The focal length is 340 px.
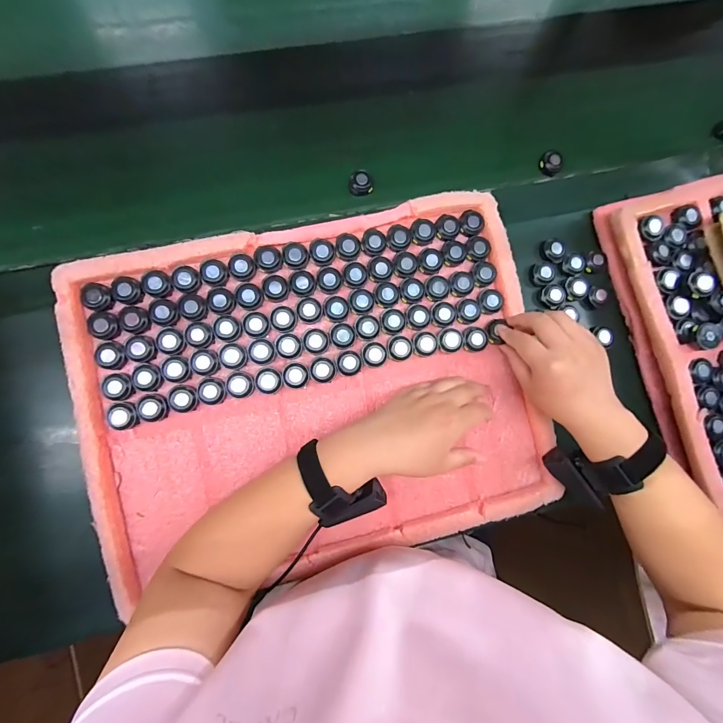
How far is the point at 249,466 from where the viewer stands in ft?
1.234

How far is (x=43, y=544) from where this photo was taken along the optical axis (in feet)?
1.309

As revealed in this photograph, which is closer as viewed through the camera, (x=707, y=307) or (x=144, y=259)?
(x=144, y=259)

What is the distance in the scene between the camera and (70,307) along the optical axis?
1.175 feet

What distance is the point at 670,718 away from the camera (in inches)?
7.36

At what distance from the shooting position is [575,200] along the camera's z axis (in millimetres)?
456

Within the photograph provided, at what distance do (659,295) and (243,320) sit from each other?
48.0cm

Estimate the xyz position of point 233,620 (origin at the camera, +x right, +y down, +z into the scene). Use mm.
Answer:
(-109, 222, 292)

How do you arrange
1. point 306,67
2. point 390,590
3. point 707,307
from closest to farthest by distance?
point 390,590 → point 707,307 → point 306,67

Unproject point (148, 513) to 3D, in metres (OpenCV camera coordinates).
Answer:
(-0.229, 0.163, 0.365)

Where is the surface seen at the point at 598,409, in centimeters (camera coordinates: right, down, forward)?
(23.1, 4.6, 33.2)

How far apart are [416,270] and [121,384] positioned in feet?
1.135

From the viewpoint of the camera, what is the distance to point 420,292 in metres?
0.399

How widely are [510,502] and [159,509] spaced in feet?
1.271

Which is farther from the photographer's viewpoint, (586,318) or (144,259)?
(586,318)

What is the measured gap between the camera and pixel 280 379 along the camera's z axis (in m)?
0.378

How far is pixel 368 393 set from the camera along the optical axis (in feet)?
1.294

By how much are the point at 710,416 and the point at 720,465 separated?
5.7cm

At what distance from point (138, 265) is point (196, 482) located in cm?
24.1

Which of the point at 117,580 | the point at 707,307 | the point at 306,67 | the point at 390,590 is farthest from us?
the point at 306,67

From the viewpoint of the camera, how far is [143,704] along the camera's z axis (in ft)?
0.687

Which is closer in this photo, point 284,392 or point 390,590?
point 390,590

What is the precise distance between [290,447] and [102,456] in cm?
19.1
